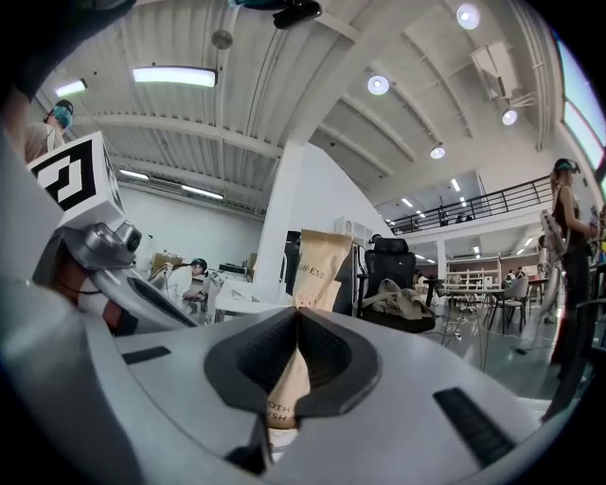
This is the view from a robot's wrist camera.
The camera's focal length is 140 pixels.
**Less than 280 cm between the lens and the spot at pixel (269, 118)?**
yes

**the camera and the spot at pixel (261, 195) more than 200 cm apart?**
yes

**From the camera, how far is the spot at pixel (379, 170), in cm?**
approx. 598.3 cm

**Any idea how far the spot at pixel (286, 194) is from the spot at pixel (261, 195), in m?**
approx. 2.084 m

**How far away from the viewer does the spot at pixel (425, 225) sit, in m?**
approx. 4.681 m

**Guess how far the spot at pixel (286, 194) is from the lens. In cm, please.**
approx. 162.1 cm

